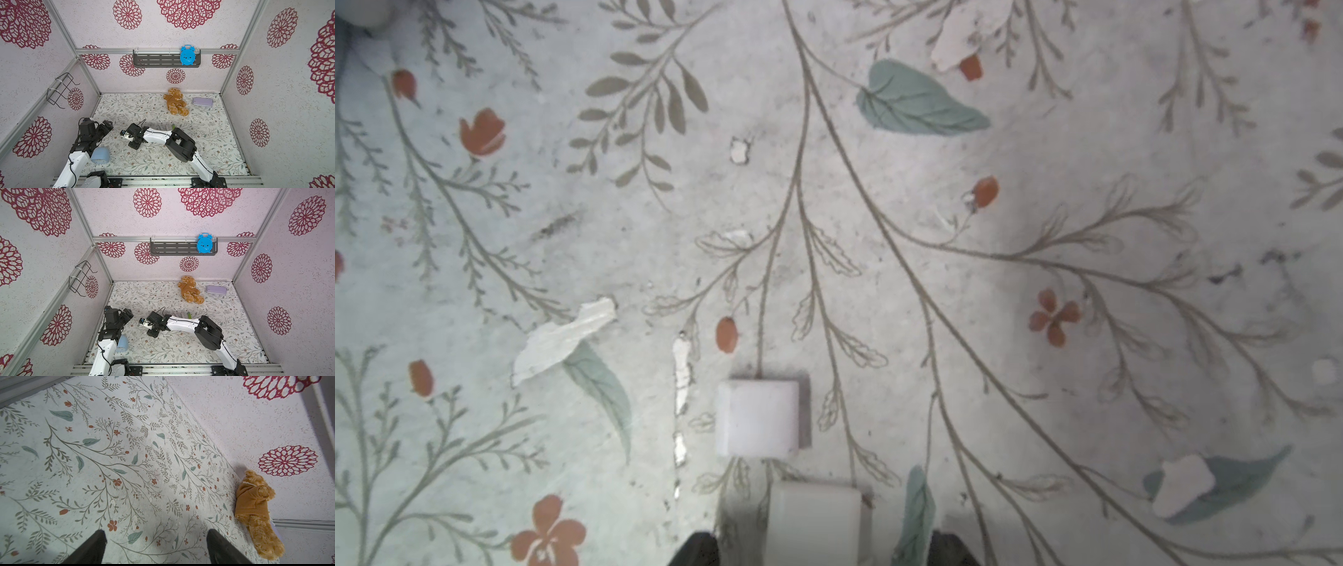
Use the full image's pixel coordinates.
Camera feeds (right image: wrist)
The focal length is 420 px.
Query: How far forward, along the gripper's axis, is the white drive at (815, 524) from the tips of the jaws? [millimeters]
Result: 7 mm.
